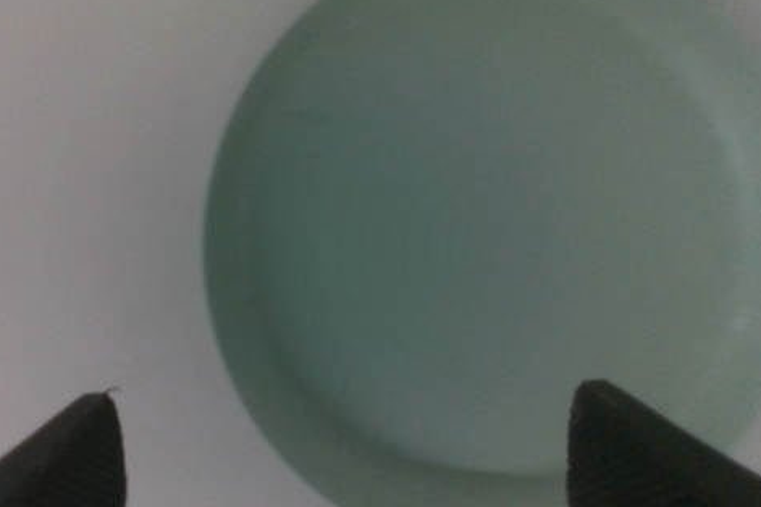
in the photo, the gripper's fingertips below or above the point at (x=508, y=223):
below
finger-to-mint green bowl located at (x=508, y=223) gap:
5.5 in
